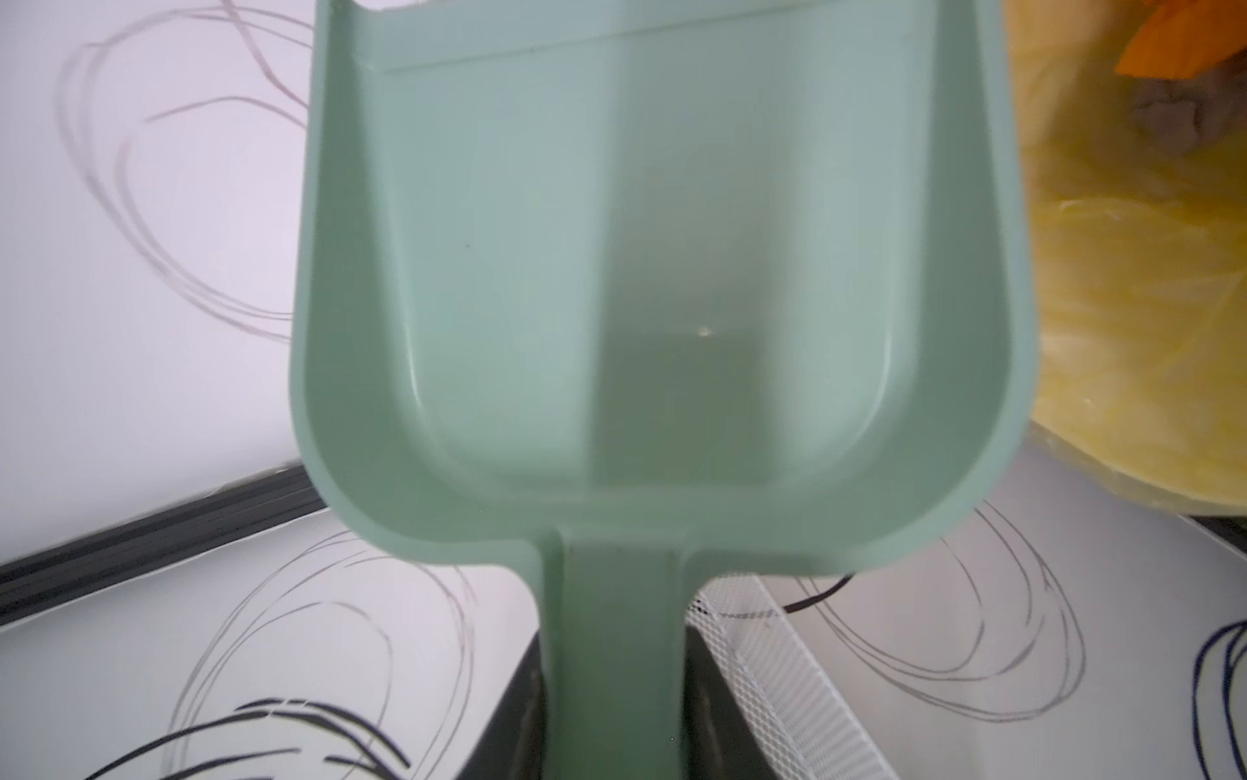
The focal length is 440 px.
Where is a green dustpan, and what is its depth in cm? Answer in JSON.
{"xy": [664, 320], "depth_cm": 10.9}
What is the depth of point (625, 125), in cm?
10.9
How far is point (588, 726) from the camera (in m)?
0.07
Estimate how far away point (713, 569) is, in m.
0.07
